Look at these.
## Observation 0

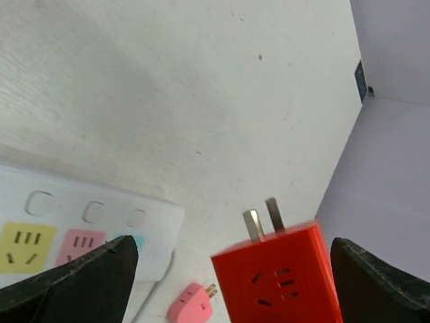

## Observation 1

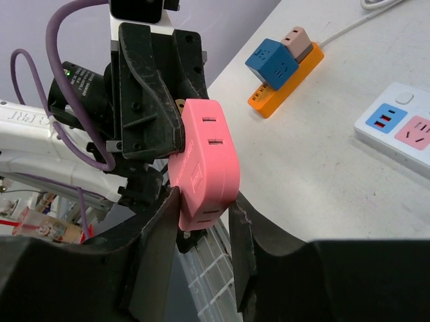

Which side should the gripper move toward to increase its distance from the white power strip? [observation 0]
right
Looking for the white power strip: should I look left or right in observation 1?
right
